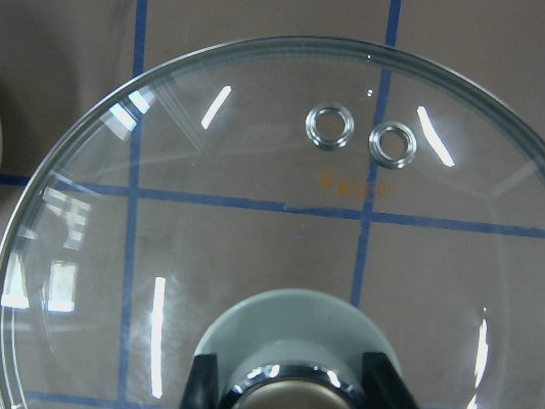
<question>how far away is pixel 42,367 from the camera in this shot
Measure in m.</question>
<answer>0.203 m</answer>
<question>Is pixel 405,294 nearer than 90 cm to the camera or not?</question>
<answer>Yes</answer>
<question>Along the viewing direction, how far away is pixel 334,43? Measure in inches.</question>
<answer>7.2 in</answer>
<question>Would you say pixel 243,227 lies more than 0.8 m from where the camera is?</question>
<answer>No</answer>
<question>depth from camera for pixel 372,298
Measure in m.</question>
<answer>0.484 m</answer>
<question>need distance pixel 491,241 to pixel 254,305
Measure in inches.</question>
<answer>13.6 in</answer>
